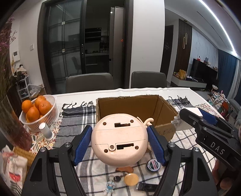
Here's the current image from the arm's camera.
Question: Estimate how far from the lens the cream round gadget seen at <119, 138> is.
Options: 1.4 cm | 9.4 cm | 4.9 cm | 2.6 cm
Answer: 9.4 cm

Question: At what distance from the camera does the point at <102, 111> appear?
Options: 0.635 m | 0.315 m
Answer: 0.315 m

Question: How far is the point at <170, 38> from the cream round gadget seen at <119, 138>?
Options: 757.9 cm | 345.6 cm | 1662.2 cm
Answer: 345.6 cm

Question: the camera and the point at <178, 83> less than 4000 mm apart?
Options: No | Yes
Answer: Yes

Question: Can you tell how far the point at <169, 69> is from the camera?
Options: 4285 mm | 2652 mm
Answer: 2652 mm

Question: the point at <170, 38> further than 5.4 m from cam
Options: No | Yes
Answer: No

